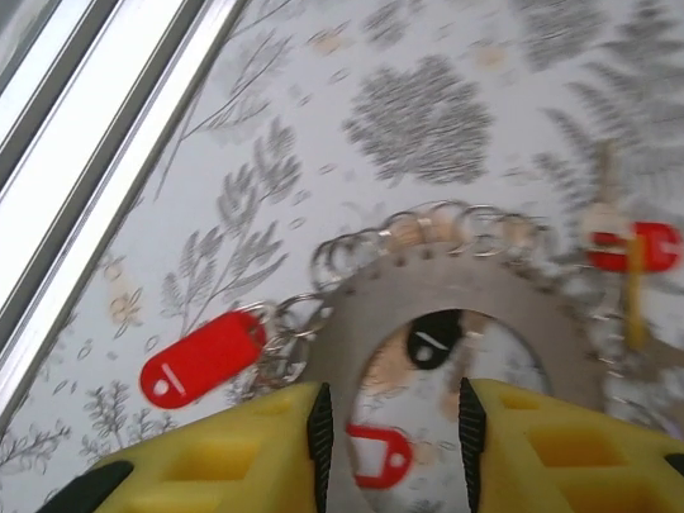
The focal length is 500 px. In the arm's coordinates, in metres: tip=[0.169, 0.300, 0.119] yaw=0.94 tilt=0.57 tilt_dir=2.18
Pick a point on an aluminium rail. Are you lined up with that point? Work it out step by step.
Aluminium rail: pixel (95, 103)
Spot straight below the gripper: (338, 333)
Offset right in the picture: about -0.093 m
Offset up in the picture: about 0.090 m
Picture right, in the arm's axes = (cos(yaw), sin(yaw)) = (cos(0.94), sin(0.94)) = (0.590, 0.808)
Picture up, in the arm's axes = (-sin(yaw), cos(yaw)) = (-0.808, 0.590)
Move = offset right * picture right + offset up * picture up = -0.093 * (0.590, 0.808) + 0.090 * (-0.808, 0.590) = (-0.128, -0.022) m
Goal = tip + move = (0.169, 0.300) + (-0.128, -0.022) = (0.041, 0.278) m
Length of the move = sqrt((-0.128)^2 + (-0.022)^2) = 0.130 m
Lined up (within 0.02 m)? 0.130 >= 0.02, so no
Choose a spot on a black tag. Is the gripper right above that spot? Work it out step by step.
Black tag: pixel (431, 341)
Spot straight below the gripper: (338, 333)
Offset right in the picture: about 0.038 m
Offset up in the picture: about -0.006 m
Picture right, in the arm's axes = (cos(yaw), sin(yaw)) = (cos(0.94), sin(0.94)) = (0.590, 0.808)
Picture up, in the arm's axes = (-sin(yaw), cos(yaw)) = (-0.808, 0.590)
Move = offset right * picture right + offset up * picture up = 0.038 * (0.590, 0.808) + (-0.006) * (-0.808, 0.590) = (0.027, 0.027) m
Goal = tip + move = (0.169, 0.300) + (0.027, 0.027) = (0.196, 0.327) m
Length of the move = sqrt(0.027^2 + 0.027^2) = 0.038 m
Lined up (within 0.02 m)? 0.038 >= 0.02, so no
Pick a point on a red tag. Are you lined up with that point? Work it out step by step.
Red tag: pixel (389, 457)
Spot straight below the gripper: (338, 333)
Offset right in the picture: about 0.019 m
Offset up in the picture: about -0.050 m
Picture right, in the arm's axes = (cos(yaw), sin(yaw)) = (cos(0.94), sin(0.94)) = (0.590, 0.808)
Picture up, in the arm's axes = (-sin(yaw), cos(yaw)) = (-0.808, 0.590)
Move = offset right * picture right + offset up * picture up = 0.019 * (0.590, 0.808) + (-0.050) * (-0.808, 0.590) = (0.052, -0.014) m
Goal = tip + move = (0.169, 0.300) + (0.052, -0.014) = (0.221, 0.286) m
Length of the move = sqrt(0.052^2 + (-0.014)^2) = 0.054 m
Lined up (within 0.02 m)? 0.054 >= 0.02, so no
